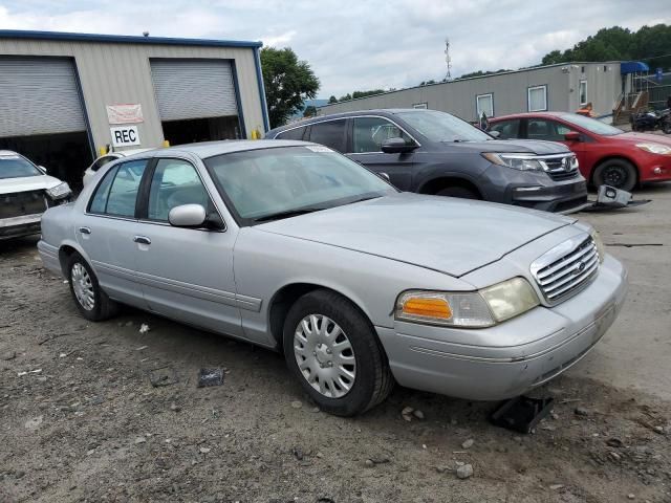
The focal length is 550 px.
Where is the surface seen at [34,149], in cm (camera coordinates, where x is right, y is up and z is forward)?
(-1213, 411, 2220)

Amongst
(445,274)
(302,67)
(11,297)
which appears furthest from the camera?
(302,67)

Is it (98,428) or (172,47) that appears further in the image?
(172,47)

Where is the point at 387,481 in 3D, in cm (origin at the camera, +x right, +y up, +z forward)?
(24, -106, 253)

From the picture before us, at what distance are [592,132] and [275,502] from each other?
8.82 m

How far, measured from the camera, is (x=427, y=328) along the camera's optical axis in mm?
2562

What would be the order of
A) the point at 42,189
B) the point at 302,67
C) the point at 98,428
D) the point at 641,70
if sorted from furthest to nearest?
the point at 302,67
the point at 641,70
the point at 42,189
the point at 98,428

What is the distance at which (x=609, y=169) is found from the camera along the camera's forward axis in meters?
9.21

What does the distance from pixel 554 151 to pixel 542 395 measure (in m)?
4.48

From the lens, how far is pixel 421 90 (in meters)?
29.5

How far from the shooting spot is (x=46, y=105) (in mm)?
15477

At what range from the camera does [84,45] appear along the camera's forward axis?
1562 centimetres

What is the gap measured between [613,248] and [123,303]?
16.4 feet

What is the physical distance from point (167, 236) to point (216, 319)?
709mm

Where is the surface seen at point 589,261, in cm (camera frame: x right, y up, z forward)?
(144, -6, 312)

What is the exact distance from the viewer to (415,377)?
2680 mm

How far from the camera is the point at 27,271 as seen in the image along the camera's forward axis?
7.65 m

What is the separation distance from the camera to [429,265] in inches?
104

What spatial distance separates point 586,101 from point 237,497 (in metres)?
29.5

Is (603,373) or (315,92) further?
(315,92)

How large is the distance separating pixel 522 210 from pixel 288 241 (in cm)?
156

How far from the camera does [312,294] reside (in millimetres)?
2986

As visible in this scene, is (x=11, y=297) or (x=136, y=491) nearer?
(x=136, y=491)
